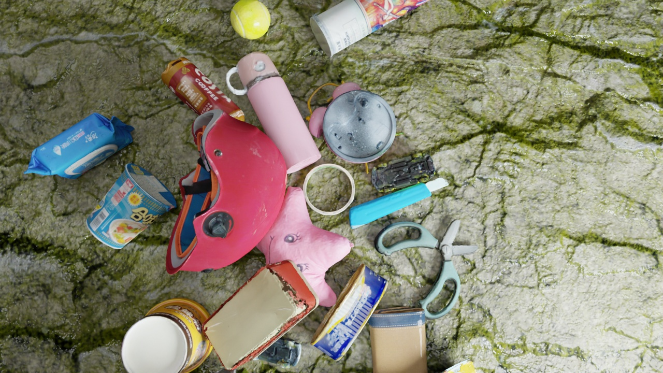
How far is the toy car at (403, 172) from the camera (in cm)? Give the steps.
Edge pixels: (371, 181), (433, 164)
Physical span ≈ 10.7 cm
Apparent span = √((433 − 371)² + (181 − 164)²) = 64 px
Focal length ≈ 480 px
Distance = focal length × physical span ÷ apparent span = 480 × 10.7 ÷ 64 = 80.2 cm
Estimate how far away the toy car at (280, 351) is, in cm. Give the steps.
Edge pixels: (253, 358), (299, 358)
Physical span ≈ 7.2 cm
Apparent span = 299 − 253 = 46 px
Distance = focal length × physical span ÷ apparent span = 480 × 7.2 ÷ 46 = 75.1 cm
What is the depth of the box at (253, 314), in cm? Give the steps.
Edge pixels: (213, 349), (302, 275)
Physical span ≈ 16.7 cm
Apparent span = √((302 − 213)² + (349 − 275)²) = 116 px
Distance = focal length × physical span ÷ apparent span = 480 × 16.7 ÷ 116 = 69.1 cm
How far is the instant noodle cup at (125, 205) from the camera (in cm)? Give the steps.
Edge pixels: (157, 178), (107, 245)
Physical span ≈ 13.1 cm
Apparent span = √((157 − 107)² + (245 − 178)²) = 84 px
Distance = focal length × physical span ÷ apparent span = 480 × 13.1 ÷ 84 = 74.9 cm
